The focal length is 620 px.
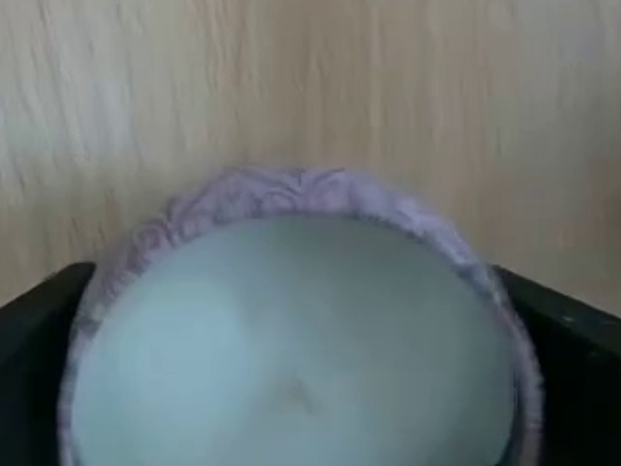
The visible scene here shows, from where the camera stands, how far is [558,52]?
4.26 inches

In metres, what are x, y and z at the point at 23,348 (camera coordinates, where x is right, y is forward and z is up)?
(-0.035, 0.074, -0.014)

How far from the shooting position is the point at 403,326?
0.283 ft

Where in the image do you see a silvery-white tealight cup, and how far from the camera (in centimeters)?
(294, 369), 8.9 centimeters

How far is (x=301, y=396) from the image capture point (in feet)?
0.294

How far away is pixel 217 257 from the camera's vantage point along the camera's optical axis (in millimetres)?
81

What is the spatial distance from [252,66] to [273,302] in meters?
0.041

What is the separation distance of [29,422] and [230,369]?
2.7cm

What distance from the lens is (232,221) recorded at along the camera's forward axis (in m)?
0.077

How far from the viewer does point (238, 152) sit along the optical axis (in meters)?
0.105

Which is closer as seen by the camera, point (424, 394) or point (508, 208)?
point (424, 394)

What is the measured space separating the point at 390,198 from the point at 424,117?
33mm

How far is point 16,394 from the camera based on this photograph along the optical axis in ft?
0.238

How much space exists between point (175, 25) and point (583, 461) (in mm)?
86

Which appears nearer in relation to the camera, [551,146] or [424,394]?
[424,394]

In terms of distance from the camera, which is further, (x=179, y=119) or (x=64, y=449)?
(x=179, y=119)

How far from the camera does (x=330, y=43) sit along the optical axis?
103mm

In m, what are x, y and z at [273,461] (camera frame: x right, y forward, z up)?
(-0.006, 0.091, -0.032)
